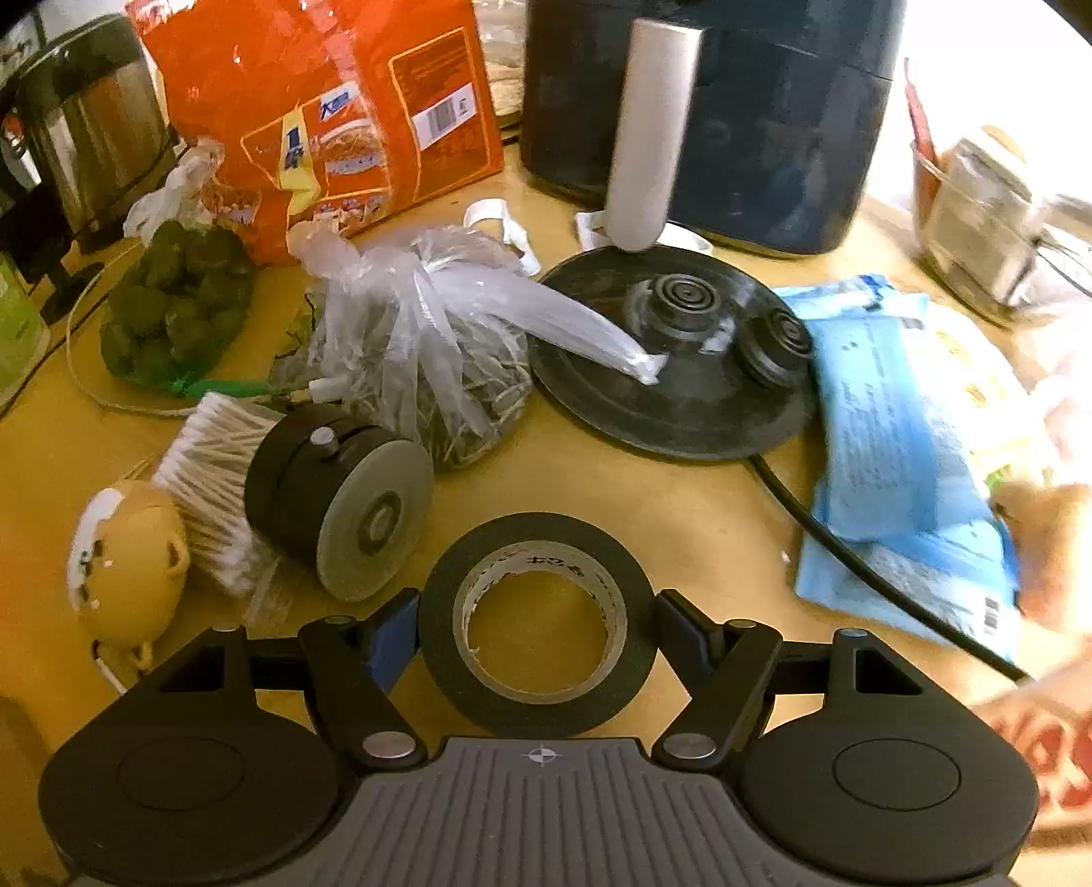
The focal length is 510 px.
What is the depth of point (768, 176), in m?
0.250
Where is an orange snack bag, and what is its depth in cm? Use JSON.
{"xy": [350, 112], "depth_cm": 21.8}
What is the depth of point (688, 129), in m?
0.237
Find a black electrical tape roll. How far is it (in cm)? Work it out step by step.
Position in the image: (574, 549)
Edges: (419, 632), (652, 619)
Size in pixels = √((652 - 419)² + (632 - 619)²) = 233 px
Actual size ≈ 6.1 cm
Depth = focal length · actual size / size in pixels = 510 · 6.1 / 233 = 13.4 cm
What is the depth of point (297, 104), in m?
0.196
